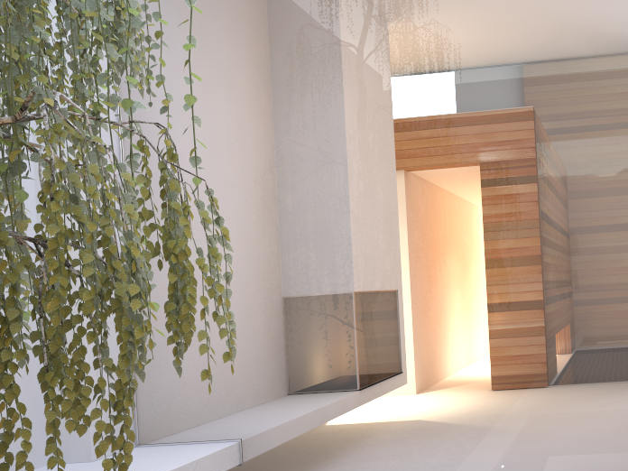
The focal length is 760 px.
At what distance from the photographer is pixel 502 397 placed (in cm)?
323

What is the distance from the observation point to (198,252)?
164cm

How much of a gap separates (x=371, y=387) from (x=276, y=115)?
1.31 metres

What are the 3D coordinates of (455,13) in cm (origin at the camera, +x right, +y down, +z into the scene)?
(59, -98, 341)

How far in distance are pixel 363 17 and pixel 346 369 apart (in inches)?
62.0

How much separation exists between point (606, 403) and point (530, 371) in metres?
0.37

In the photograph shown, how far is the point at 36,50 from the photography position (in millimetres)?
1558

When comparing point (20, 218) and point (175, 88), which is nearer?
point (20, 218)

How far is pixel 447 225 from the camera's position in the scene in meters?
3.37

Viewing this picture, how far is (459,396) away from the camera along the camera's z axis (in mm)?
3300

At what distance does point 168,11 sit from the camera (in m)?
3.93

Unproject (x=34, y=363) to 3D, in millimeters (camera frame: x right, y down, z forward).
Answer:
(-1101, 545, 3660)

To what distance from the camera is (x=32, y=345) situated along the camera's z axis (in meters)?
3.66

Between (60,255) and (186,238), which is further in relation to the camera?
(186,238)

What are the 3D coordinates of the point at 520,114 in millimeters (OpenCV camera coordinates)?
(861, -541, 3274)

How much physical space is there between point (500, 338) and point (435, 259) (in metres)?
0.46

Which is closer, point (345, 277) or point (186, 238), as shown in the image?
point (186, 238)

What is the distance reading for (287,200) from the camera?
3.66 m

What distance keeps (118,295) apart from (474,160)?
2063mm

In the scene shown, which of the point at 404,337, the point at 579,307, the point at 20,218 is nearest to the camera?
the point at 20,218

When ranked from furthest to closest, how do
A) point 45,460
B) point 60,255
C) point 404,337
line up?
point 45,460 → point 404,337 → point 60,255

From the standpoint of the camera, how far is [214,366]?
148 inches

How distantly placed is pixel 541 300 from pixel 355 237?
2.92ft
